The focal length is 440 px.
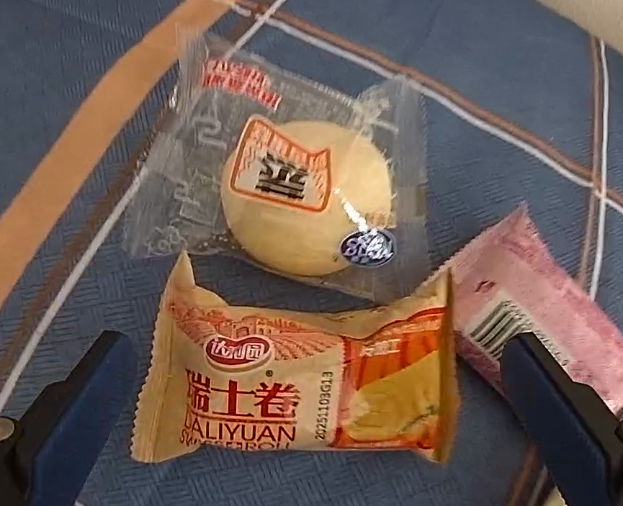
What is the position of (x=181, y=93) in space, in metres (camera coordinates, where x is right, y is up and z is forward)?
(-0.042, 0.051, 0.131)

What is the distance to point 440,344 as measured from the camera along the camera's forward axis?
12.6 cm

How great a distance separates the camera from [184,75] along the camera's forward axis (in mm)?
131

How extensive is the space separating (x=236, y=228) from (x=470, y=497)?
131 millimetres

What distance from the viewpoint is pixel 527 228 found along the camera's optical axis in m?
0.15

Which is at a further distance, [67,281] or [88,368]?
[67,281]

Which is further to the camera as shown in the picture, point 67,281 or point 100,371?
point 67,281

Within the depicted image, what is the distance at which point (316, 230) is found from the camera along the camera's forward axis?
0.13 metres

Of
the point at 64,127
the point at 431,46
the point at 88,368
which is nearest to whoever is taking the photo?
the point at 88,368

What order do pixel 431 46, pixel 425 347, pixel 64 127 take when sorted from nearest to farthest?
pixel 425 347 → pixel 64 127 → pixel 431 46

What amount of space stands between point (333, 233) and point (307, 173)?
0.062 feet

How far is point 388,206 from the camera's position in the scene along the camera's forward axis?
136 mm

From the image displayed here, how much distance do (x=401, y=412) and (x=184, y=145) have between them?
10.3 centimetres

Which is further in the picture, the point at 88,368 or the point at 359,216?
the point at 359,216

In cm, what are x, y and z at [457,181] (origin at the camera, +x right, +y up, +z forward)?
(6.4, 3.0, 18.3)

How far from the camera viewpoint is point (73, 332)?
0.14m

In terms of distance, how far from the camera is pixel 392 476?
14.2 centimetres

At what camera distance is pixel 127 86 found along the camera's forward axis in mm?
176

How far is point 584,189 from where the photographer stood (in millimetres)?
195

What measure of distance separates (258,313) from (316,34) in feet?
0.49

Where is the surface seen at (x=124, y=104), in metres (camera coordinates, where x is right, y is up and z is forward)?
(-0.082, 0.063, 0.172)

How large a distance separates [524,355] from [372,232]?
6.0 cm
